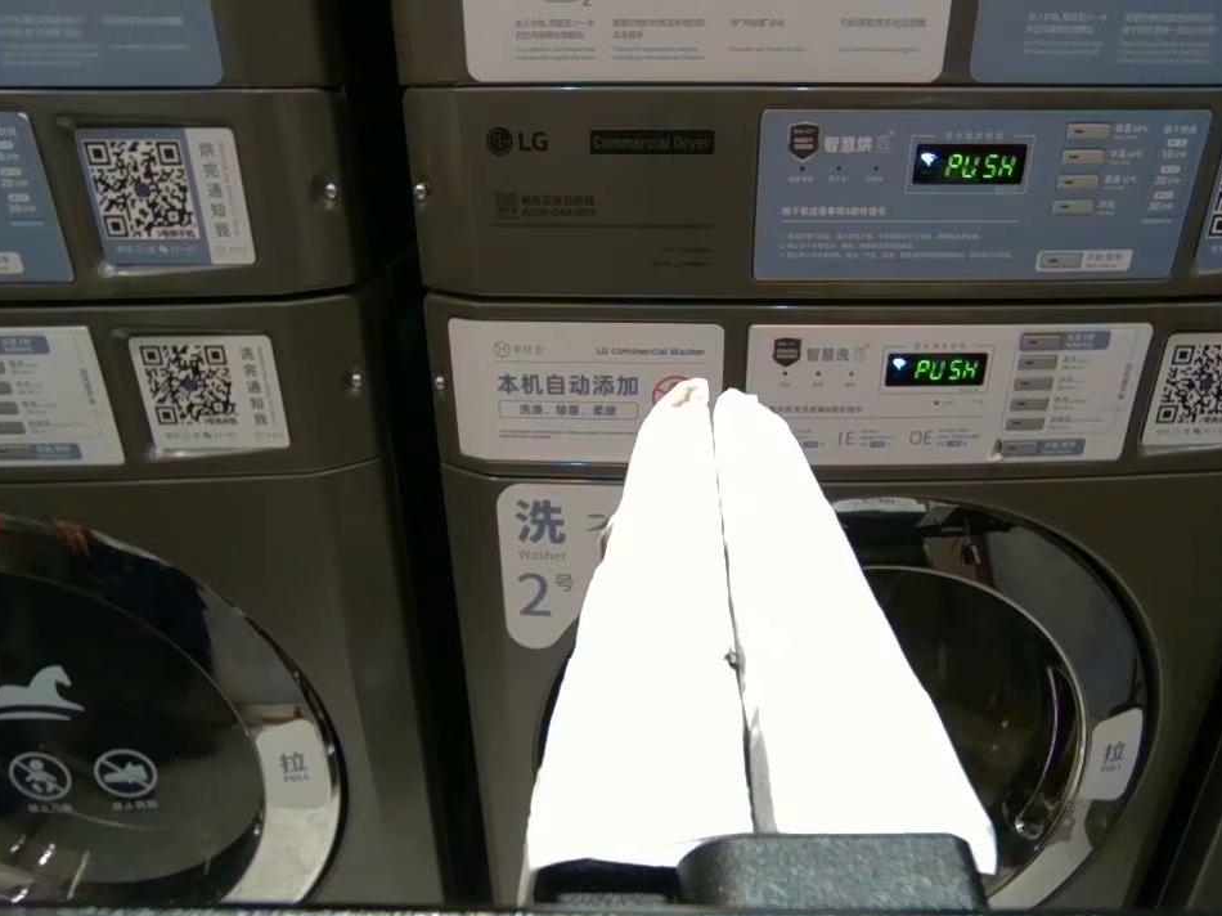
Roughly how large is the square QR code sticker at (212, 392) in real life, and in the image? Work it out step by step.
True size ≈ 9.6 cm
Opposite edges: (141, 394), (279, 392)
Size in pixels = √((279 − 141)² + (394 − 392)²) = 138 px
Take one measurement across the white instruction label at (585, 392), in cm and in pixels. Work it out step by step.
True size ≈ 10.2 cm
Opposite edges: (584, 462), (586, 323)
Size in pixels = √((586 − 584)² + (462 − 323)²) = 139 px
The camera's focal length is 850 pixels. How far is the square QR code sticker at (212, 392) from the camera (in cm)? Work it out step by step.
Distance = focal length × true size / size in pixels = 850 × 9.6 / 138 = 59.1 cm
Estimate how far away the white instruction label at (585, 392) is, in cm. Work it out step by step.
Distance = focal length × true size / size in pixels = 850 × 10.2 / 139 = 62.4 cm
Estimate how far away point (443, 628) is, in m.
0.766
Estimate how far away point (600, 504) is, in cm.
62.9
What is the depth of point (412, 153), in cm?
55.1
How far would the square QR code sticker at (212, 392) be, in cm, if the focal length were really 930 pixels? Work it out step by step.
Distance = focal length × true size / size in pixels = 930 × 9.6 / 138 = 64.7 cm
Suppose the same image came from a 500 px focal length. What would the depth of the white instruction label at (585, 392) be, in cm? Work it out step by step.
Distance = focal length × true size / size in pixels = 500 × 10.2 / 139 = 36.7 cm
